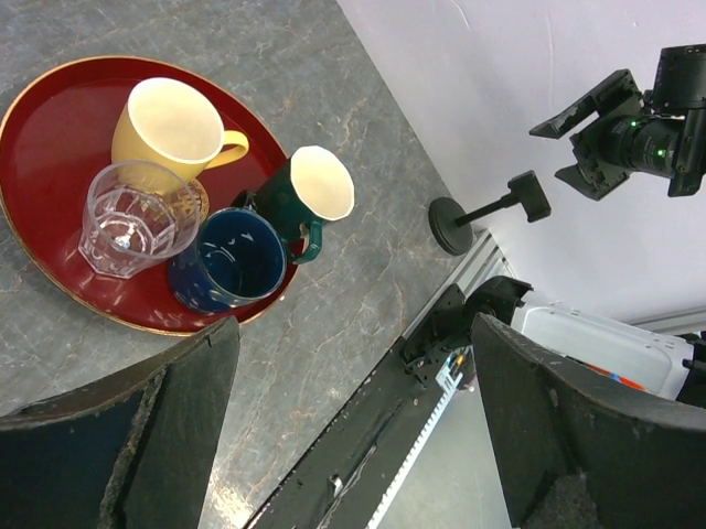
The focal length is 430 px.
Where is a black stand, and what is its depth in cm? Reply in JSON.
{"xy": [449, 223], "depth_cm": 78.5}
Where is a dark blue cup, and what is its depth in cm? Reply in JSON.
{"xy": [232, 267], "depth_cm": 46.3}
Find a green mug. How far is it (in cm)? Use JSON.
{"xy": [310, 193], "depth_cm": 43.7}
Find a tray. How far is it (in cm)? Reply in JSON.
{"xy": [57, 126], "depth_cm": 39.7}
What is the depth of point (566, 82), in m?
0.695
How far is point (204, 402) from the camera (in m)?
0.116
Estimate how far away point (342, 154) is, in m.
0.664
